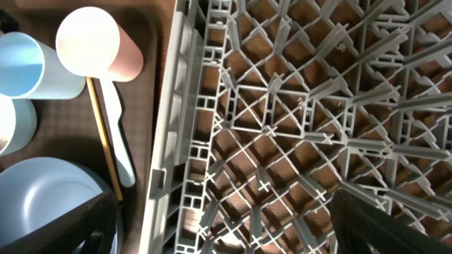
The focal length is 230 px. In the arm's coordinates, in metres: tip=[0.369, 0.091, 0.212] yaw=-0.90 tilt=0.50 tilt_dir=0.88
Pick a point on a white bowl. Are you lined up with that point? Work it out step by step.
White bowl: pixel (18, 112)
Spot straight below the gripper: (242, 162)
Gap right in the picture ≈ -0.311 m
Gap up in the picture ≈ 0.067 m
Picture right, in the arm's axes = (cos(yaw), sin(yaw)) = (cos(-0.90), sin(-0.90)) = (0.622, -0.783)
Picture up, in the arm's axes = (-sin(yaw), cos(yaw)) = (0.783, 0.622)
Move = gap right × picture right + gap up × picture up = -0.311 × (0.622, -0.783) + 0.067 × (0.783, 0.622) = (-0.141, 0.285) m
Target = tip + move = (0.369, 0.091) + (-0.141, 0.285) = (0.228, 0.376) m
Distance to move = √((-0.141)² + 0.285²) = 0.318 m
Lined up (within 0.02 m)? 0.318 ≥ 0.02, so no
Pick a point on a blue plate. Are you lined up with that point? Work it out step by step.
Blue plate: pixel (47, 184)
Spot straight below the gripper: (242, 162)
Gap right in the picture ≈ -0.286 m
Gap up in the picture ≈ -0.037 m
Picture right, in the arm's axes = (cos(yaw), sin(yaw)) = (cos(-0.90), sin(-0.90)) = (0.622, -0.783)
Picture up, in the arm's axes = (-sin(yaw), cos(yaw)) = (0.783, 0.622)
Move = gap right × picture right + gap up × picture up = -0.286 × (0.622, -0.783) + (-0.037) × (0.783, 0.622) = (-0.207, 0.201) m
Target = tip + move = (0.369, 0.091) + (-0.207, 0.201) = (0.162, 0.292) m
Distance to move = √((-0.207)² + 0.201²) = 0.289 m
Lined up (within 0.02 m)? 0.289 ≥ 0.02, so no
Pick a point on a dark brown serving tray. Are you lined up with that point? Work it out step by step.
Dark brown serving tray: pixel (66, 140)
Spot straight below the gripper: (242, 162)
Gap right in the picture ≈ -0.266 m
Gap up in the picture ≈ 0.028 m
Picture right, in the arm's axes = (cos(yaw), sin(yaw)) = (cos(-0.90), sin(-0.90)) = (0.622, -0.783)
Picture up, in the arm's axes = (-sin(yaw), cos(yaw)) = (0.783, 0.622)
Move = gap right × picture right + gap up × picture up = -0.266 × (0.622, -0.783) + 0.028 × (0.783, 0.622) = (-0.144, 0.226) m
Target = tip + move = (0.369, 0.091) + (-0.144, 0.226) = (0.225, 0.317) m
Distance to move = √((-0.144)² + 0.226²) = 0.268 m
Lined up (within 0.02 m)? 0.268 ≥ 0.02, so no
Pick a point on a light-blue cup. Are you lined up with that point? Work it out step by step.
Light-blue cup: pixel (22, 75)
Spot straight below the gripper: (242, 162)
Gap right in the picture ≈ -0.280 m
Gap up in the picture ≈ 0.111 m
Picture right, in the arm's axes = (cos(yaw), sin(yaw)) = (cos(-0.90), sin(-0.90)) = (0.622, -0.783)
Picture up, in the arm's axes = (-sin(yaw), cos(yaw)) = (0.783, 0.622)
Move = gap right × picture right + gap up × picture up = -0.280 × (0.622, -0.783) + 0.111 × (0.783, 0.622) = (-0.087, 0.288) m
Target = tip + move = (0.369, 0.091) + (-0.087, 0.288) = (0.282, 0.379) m
Distance to move = √((-0.087)² + 0.288²) = 0.301 m
Lined up (within 0.02 m)? 0.301 ≥ 0.02, so no
